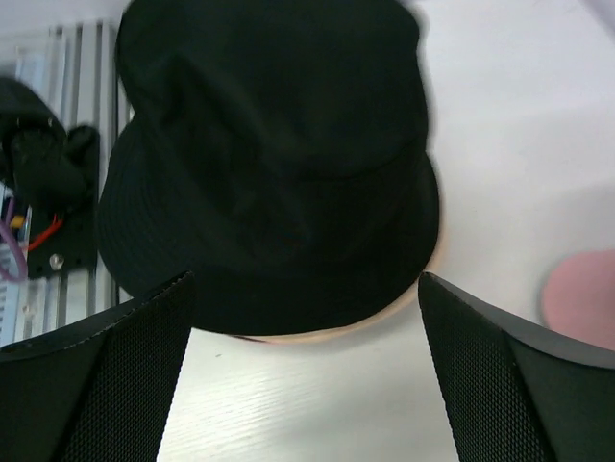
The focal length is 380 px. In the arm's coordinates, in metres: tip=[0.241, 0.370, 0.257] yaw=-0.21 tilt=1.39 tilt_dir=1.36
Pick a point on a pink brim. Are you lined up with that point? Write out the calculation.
Pink brim: pixel (579, 289)
Where the gripper would land if lowered vertically: (311, 370)
Offset right in the image: about 0.277 m
Offset up in the image: about 0.075 m
Image right, in the arm's axes = (cos(yaw), sin(yaw)) = (cos(-0.21), sin(-0.21)) = (0.978, -0.208)
Image up, in the arm's axes = (-sin(yaw), cos(yaw)) = (0.208, 0.978)
Move = offset right * image right + offset up * image up = 0.277 * (0.978, -0.208) + 0.075 * (0.208, 0.978) = (0.287, 0.016) m
Goal = tip + move = (0.241, 0.370) + (0.287, 0.016) = (0.528, 0.386) m
Distance to move = sqrt(0.287^2 + 0.016^2) = 0.287 m
Lined up (within 0.02 m)? 0.287 >= 0.02, so no
